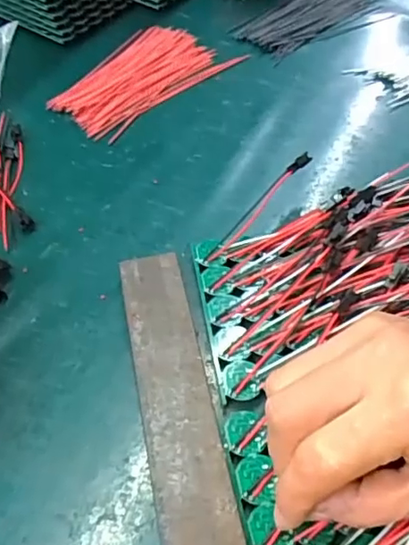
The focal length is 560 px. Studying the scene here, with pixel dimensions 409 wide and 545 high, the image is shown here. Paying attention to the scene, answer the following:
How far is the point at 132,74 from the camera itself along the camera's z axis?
47.3 cm

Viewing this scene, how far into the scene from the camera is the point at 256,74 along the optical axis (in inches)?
19.02

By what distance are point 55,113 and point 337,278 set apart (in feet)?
0.894

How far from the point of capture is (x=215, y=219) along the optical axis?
1.219 feet

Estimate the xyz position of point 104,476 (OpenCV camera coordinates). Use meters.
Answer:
(-0.046, 0.095, 0.272)

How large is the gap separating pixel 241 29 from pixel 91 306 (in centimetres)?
33.7

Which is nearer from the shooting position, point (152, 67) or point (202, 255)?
point (202, 255)

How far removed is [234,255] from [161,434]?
0.120 metres

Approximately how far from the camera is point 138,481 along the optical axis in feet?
0.886

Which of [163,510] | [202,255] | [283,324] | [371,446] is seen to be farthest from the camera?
[202,255]

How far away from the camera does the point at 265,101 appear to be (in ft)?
1.492

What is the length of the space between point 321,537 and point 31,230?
250mm

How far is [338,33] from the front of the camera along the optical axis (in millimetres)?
518

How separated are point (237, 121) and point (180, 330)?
8.35 inches

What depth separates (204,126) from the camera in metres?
0.439

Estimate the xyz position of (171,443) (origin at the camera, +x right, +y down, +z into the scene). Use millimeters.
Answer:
(-15, 79, 265)

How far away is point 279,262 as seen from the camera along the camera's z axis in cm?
33.1

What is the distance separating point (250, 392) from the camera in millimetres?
287

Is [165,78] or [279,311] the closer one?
[279,311]

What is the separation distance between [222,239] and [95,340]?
9.9cm

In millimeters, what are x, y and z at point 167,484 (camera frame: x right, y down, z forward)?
(-16, 93, 253)

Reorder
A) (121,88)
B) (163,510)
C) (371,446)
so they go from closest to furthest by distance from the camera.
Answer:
1. (371,446)
2. (163,510)
3. (121,88)

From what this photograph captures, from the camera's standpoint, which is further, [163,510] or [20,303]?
[20,303]
